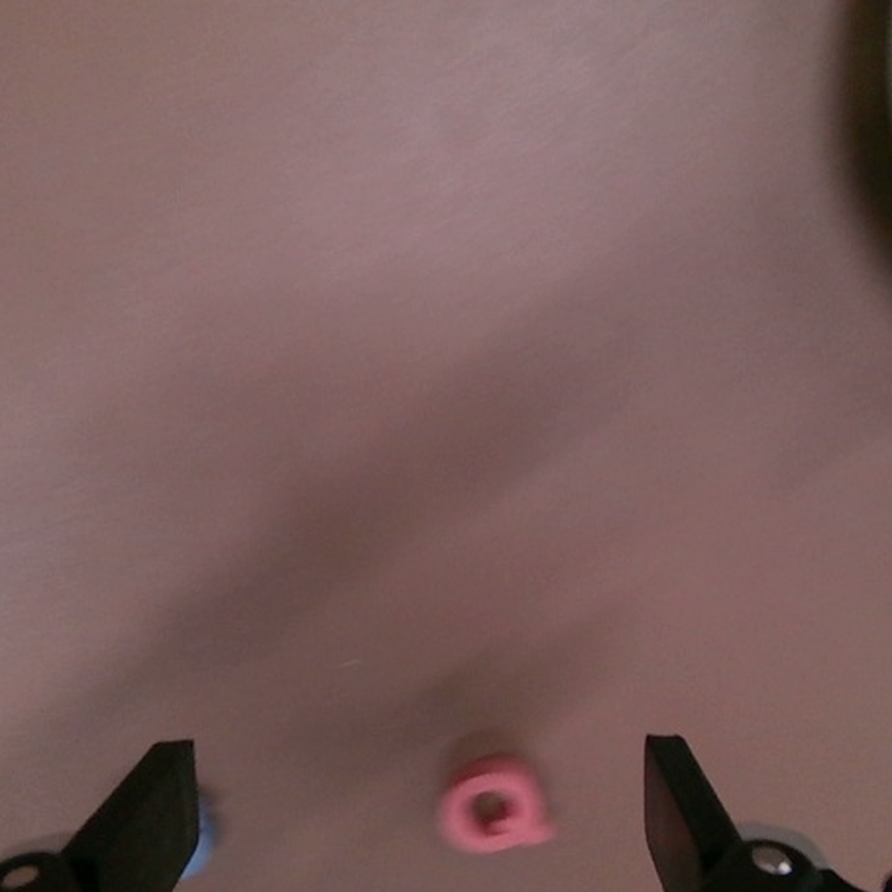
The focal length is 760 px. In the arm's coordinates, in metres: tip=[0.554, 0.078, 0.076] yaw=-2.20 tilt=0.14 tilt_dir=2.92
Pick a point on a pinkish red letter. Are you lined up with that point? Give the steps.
Pinkish red letter: pixel (500, 806)
Going straight down, the gripper lands at: (419, 598)
Gap right in the picture ≈ 0.025 m
Gap up in the picture ≈ -0.079 m
Picture right, in the arm's axes = (cos(yaw), sin(yaw)) = (cos(-2.20), sin(-2.20)) = (-0.589, -0.808)
Picture up, in the arm's axes = (-sin(yaw), cos(yaw)) = (0.808, -0.589)
Move = gap right · picture right + gap up · picture up = 0.025 · (-0.589, -0.808) + (-0.079) · (0.808, -0.589) = (-0.079, 0.026) m
Target = tip + move = (0.554, 0.078) + (-0.079, 0.026) = (0.475, 0.104) m
Distance to move = √((-0.079)² + 0.026²) = 0.083 m
Lined up (within 0.02 m)? 0.083 ≥ 0.02, so no
